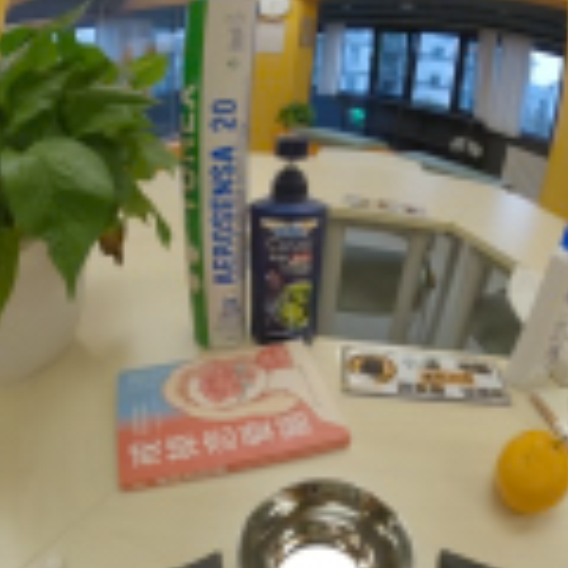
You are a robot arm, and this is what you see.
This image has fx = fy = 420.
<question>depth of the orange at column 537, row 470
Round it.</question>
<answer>The depth is 26 cm.</answer>
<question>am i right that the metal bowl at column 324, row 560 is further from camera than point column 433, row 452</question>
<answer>No.</answer>
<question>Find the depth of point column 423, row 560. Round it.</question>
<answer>That's 25 cm.</answer>
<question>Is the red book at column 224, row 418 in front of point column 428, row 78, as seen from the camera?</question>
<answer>Yes.</answer>
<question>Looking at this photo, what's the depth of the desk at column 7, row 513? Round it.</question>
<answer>I'd say 26 cm.</answer>
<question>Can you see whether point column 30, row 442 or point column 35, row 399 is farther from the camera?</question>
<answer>The more distant is point column 35, row 399.</answer>
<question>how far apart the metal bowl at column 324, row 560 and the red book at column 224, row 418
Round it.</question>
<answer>16 cm or so.</answer>
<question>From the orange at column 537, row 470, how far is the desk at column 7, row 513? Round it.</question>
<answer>About 46 cm, straight-line.</answer>
